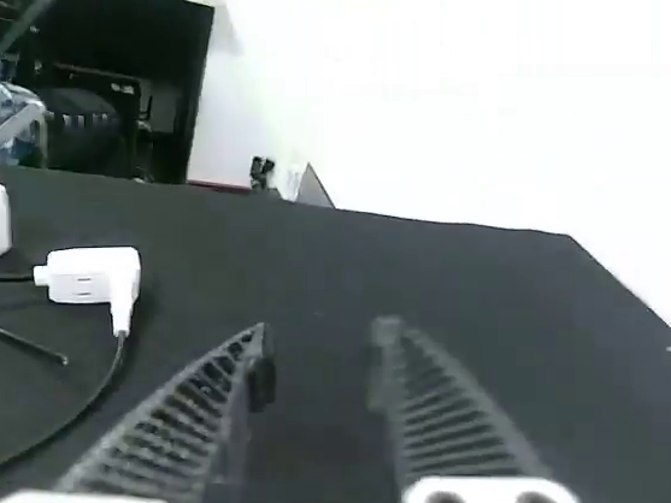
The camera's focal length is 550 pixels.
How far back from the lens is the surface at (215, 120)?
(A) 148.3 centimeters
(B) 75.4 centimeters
(A) 148.3 centimeters

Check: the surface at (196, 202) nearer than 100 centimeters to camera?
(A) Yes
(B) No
(A) Yes

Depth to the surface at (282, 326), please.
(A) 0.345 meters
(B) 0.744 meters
(A) 0.345 meters

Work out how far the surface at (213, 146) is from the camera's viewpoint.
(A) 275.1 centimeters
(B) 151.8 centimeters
(B) 151.8 centimeters

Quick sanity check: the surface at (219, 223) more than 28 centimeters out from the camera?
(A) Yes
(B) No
(A) Yes

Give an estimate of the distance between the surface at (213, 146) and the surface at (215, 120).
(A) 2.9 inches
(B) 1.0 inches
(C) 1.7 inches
(A) 2.9 inches

